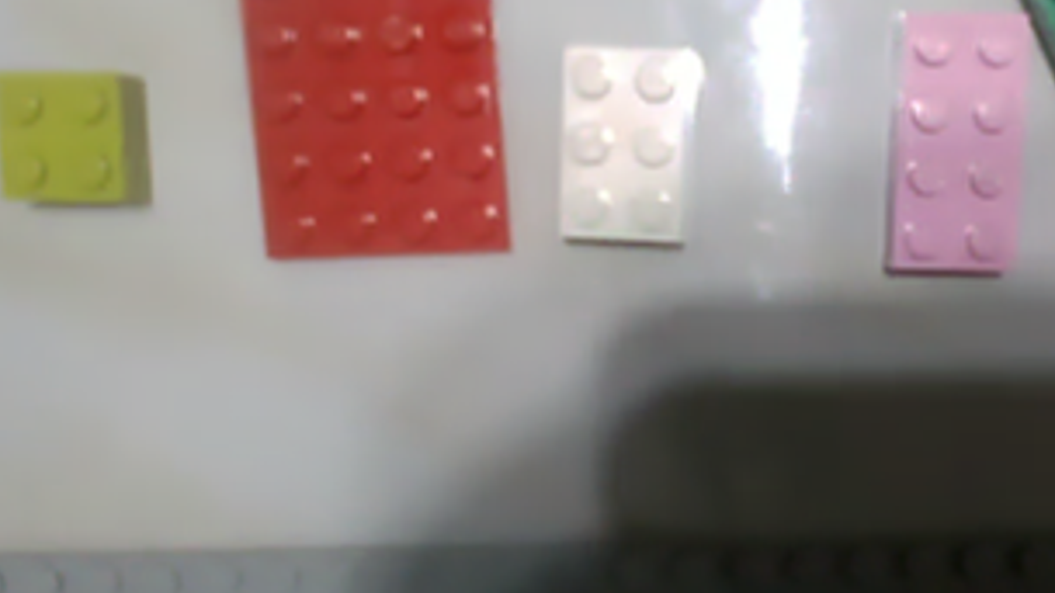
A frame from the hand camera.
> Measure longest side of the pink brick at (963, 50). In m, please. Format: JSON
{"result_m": 0.032}
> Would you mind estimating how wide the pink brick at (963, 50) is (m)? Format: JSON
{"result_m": 0.017}
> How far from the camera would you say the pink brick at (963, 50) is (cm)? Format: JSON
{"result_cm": 20.0}
